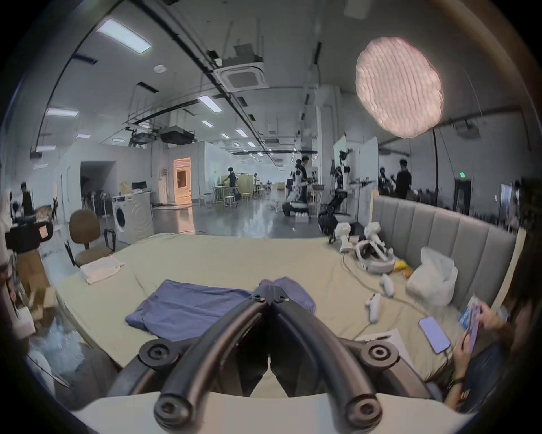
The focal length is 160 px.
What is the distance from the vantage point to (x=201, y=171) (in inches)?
259.80

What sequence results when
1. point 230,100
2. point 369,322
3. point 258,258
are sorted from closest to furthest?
1. point 369,322
2. point 258,258
3. point 230,100

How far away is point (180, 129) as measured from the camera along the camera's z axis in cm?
538.9

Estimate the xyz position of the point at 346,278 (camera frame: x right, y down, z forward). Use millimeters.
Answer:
(361, 293, 682)

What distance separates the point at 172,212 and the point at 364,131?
8896mm

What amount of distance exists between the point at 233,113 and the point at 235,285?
7.62 meters

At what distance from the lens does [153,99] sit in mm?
4405

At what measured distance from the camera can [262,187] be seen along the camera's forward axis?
727.2 centimetres

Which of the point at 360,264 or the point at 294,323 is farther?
the point at 360,264

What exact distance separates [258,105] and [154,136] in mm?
5131

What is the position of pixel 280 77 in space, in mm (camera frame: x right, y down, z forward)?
(359, -5308, 4561)

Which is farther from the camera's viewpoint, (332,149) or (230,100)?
(332,149)

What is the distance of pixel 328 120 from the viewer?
17.325 ft

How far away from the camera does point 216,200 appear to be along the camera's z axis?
22.456 feet

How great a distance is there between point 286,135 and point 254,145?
186.6cm

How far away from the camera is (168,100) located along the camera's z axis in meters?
4.75

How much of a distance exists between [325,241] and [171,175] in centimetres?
783.4

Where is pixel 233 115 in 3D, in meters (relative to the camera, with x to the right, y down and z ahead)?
(-1.747, -4.652, 6.305)

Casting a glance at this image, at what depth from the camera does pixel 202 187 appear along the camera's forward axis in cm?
673.5

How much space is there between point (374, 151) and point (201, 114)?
750.1 cm

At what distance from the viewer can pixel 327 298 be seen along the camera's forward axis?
555 mm

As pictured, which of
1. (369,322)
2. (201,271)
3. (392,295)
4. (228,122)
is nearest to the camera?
(369,322)
